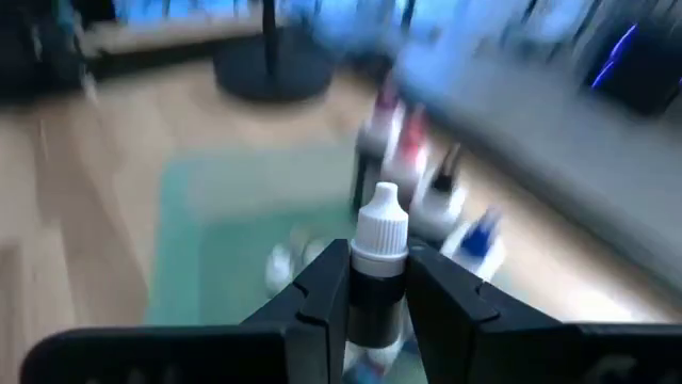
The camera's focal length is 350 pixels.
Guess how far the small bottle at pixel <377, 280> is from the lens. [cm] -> Depth: 9.5 centimeters.
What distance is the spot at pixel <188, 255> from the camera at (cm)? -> Looks like 27.1 centimeters.
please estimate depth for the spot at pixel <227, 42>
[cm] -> Close to 54.4 centimeters.
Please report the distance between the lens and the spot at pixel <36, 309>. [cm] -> I'd say 22.9 centimeters.
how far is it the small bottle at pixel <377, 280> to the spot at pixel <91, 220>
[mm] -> 294 millimeters
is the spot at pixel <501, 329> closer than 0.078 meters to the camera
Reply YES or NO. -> YES
